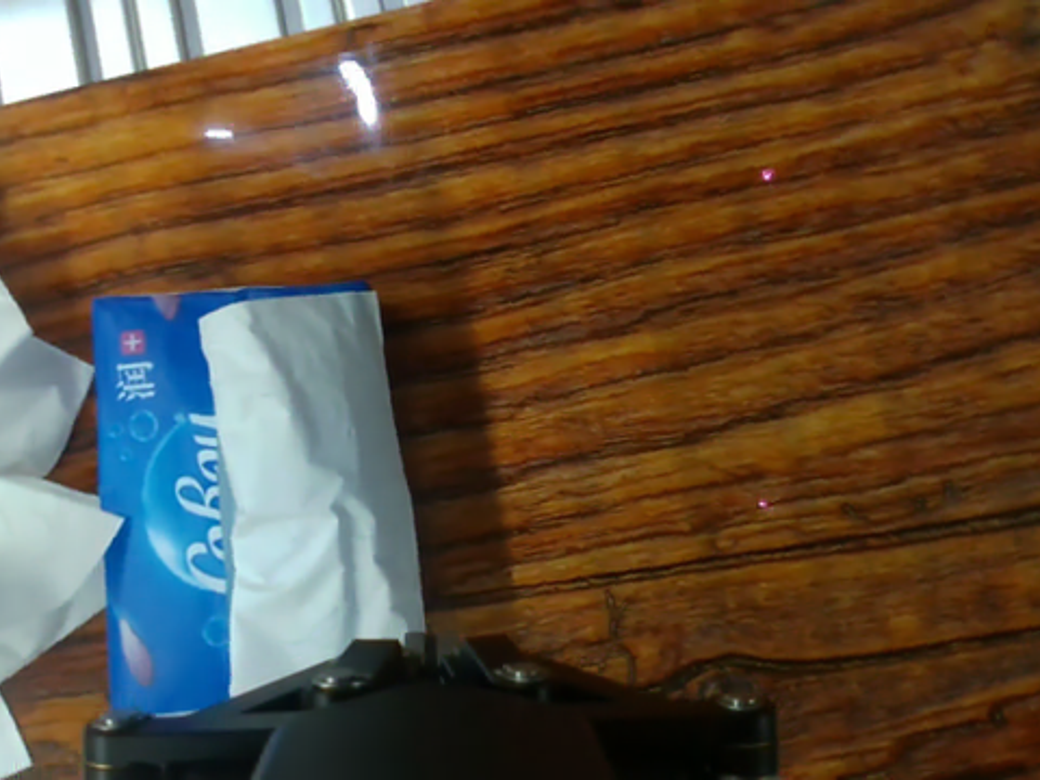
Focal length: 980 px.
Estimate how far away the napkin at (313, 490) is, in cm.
32.1
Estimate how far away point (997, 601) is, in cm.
36.9
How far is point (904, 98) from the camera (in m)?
0.379
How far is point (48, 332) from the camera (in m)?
0.375
